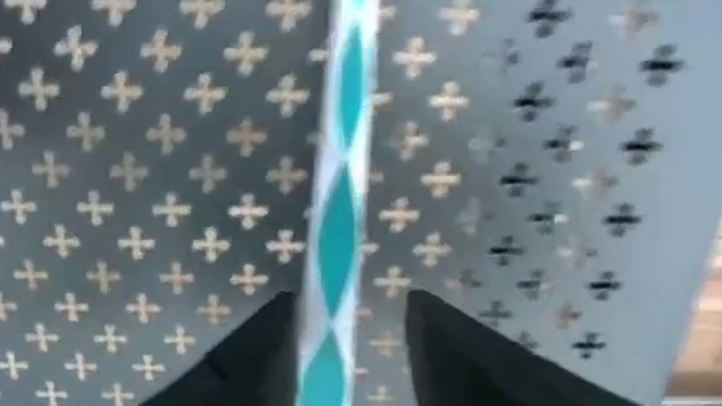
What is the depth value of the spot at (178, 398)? 6.1 centimeters
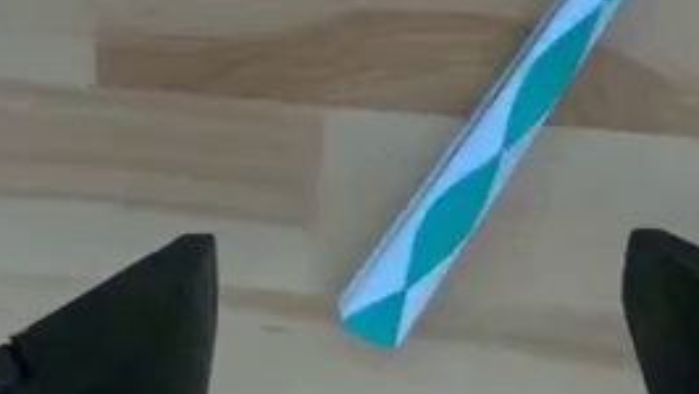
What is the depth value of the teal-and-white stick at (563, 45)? 16.6 centimeters
